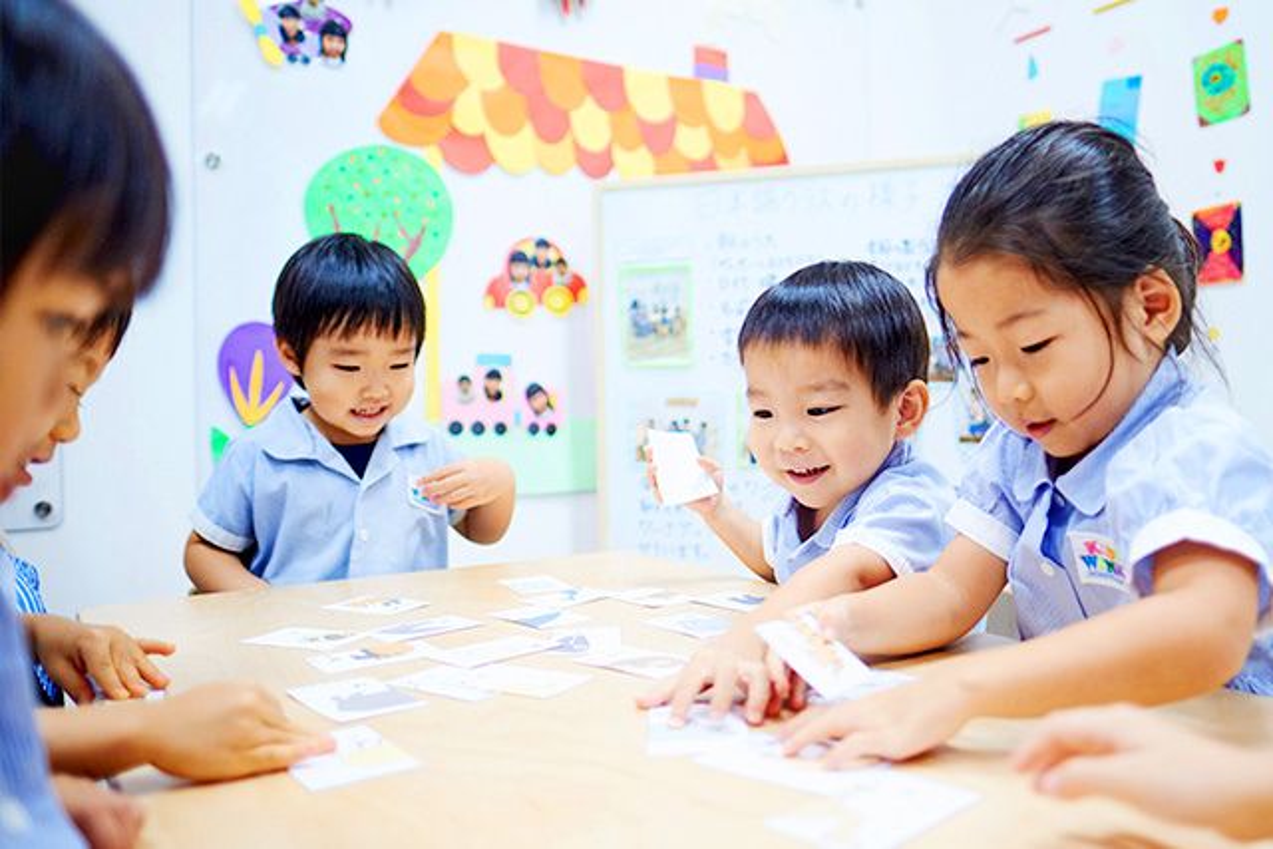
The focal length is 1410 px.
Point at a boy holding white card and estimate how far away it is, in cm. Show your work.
Location: (826, 466)
Edge pixels: (750, 720), (874, 267)
Size in the image = sqrt((874 - 750)**2 + (720 - 267)**2) = 470 px
Real size ~ 49.6 cm
Distance from the camera = focal length * real size / size in the image = 1410 * 49.6 / 470 = 148.8 cm
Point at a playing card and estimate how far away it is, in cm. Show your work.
Location: (353, 698)
Edge pixels: (287, 692), (422, 702)
Size in the image = sqrt((422 - 287)**2 + (702 - 692)**2) = 135 px
Real size ~ 10.8 cm
Distance from the camera = focal length * real size / size in the image = 1410 * 10.8 / 135 = 112.8 cm
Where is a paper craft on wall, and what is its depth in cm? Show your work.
Location: (571, 116)
Edge pixels: (396, 96), (778, 136)
Size in the image = sqrt((778 - 396)**2 + (136 - 96)**2) = 384 px
Real size ~ 71.7 cm
Distance from the camera = focal length * real size / size in the image = 1410 * 71.7 / 384 = 263.3 cm
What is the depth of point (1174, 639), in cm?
100.4
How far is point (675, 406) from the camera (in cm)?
259.4
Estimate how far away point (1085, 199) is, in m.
1.17
